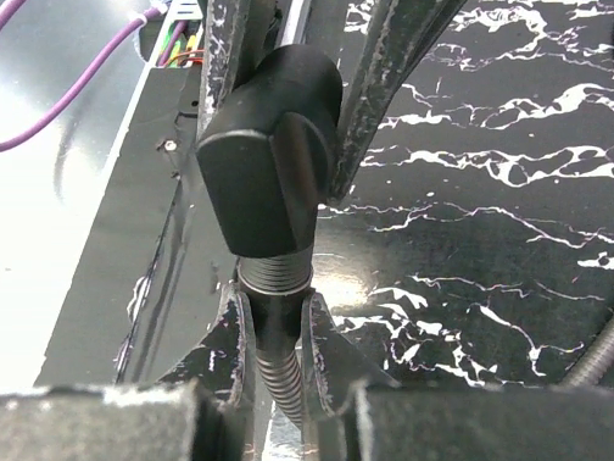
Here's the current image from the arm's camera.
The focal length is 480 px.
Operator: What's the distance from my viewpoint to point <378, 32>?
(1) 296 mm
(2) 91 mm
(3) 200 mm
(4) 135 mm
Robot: 2
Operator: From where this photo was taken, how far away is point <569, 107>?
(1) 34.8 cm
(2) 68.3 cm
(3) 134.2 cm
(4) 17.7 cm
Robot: 1
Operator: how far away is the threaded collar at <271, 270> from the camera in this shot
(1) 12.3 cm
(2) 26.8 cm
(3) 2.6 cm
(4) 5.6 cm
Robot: 1
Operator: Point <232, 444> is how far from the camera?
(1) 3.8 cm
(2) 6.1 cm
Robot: 2
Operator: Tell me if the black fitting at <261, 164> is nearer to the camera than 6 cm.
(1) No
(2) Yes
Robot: 1
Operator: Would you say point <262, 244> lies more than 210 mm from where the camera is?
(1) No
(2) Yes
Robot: 1
